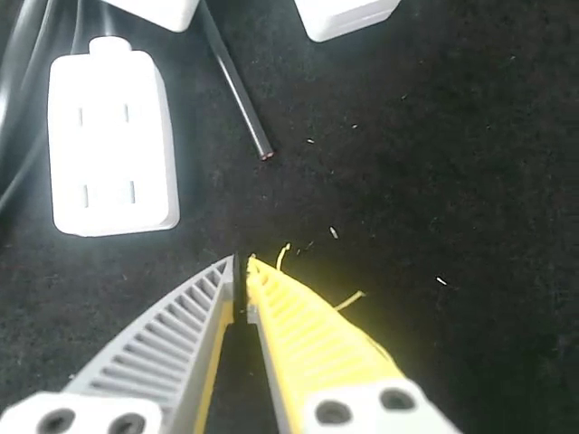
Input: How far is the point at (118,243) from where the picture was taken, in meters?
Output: Approximately 0.132 metres
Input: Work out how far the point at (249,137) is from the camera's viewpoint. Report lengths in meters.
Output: Approximately 0.136 metres
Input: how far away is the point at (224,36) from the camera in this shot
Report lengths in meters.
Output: Approximately 0.138 metres
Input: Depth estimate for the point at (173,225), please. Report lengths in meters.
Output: Approximately 0.127 metres
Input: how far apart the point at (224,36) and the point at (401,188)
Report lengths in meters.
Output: Approximately 0.078 metres
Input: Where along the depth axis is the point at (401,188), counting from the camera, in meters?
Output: Approximately 0.137 metres
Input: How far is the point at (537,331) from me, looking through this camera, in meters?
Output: Approximately 0.136 metres
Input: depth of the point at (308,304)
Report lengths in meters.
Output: Approximately 0.104 metres
